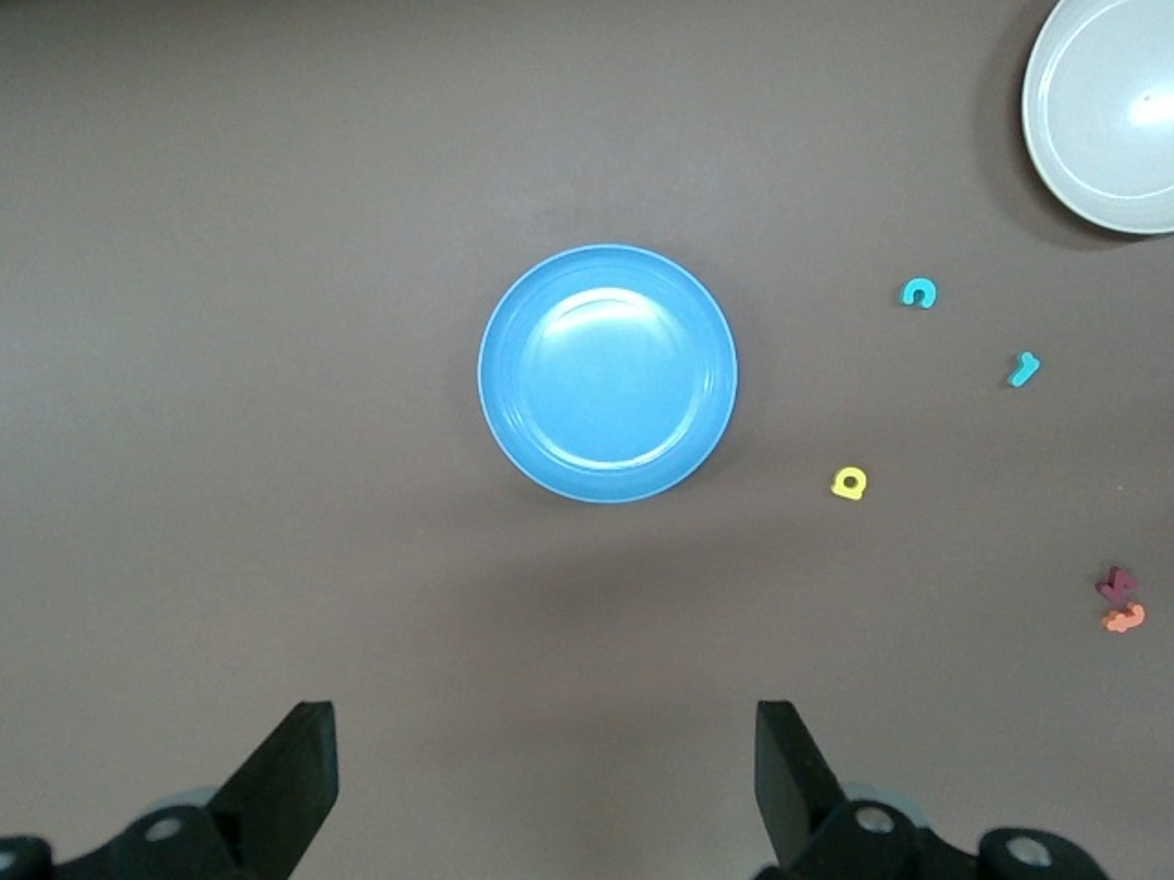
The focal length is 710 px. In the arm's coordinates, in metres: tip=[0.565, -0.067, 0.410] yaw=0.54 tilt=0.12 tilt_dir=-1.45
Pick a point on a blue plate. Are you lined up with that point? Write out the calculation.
Blue plate: at (609, 362)
Going straight down, the gripper lands at: (605, 424)
Offset right in the image ≈ 0.004 m
Offset up in the image ≈ 0.049 m
Image right, in the arm's axes = (cos(yaw), sin(yaw)) = (cos(0.54), sin(0.54)) = (0.858, 0.514)
Image up, in the arm's axes = (-sin(yaw), cos(yaw)) = (-0.514, 0.858)
Move = offset right × image right + offset up × image up = 0.004 × (0.858, 0.514) + 0.049 × (-0.514, 0.858) = (-0.022, 0.044) m
Goal = tip + move = (0.565, -0.067) + (-0.022, 0.044) = (0.543, -0.023) m
Length of the move = √((-0.022)² + 0.044²) = 0.049 m
Lined up (within 0.02 m)? 0.049 ≥ 0.02, so no
